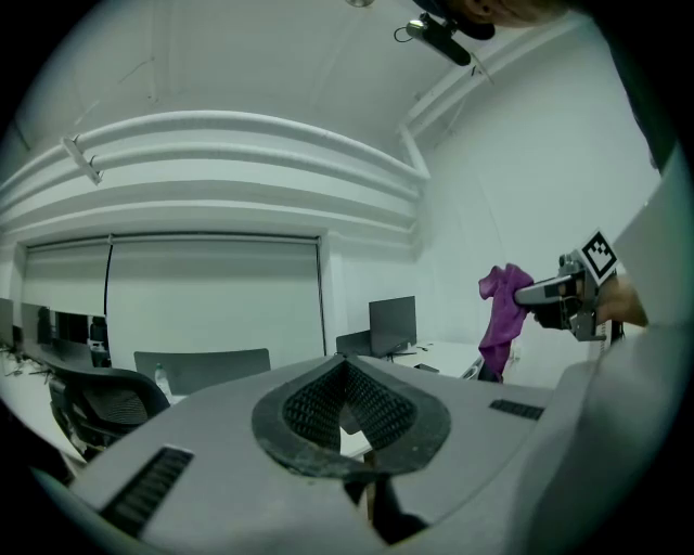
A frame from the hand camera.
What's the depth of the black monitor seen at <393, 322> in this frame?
roughly 1.092 metres
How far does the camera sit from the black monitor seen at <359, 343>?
roughly 1.082 metres
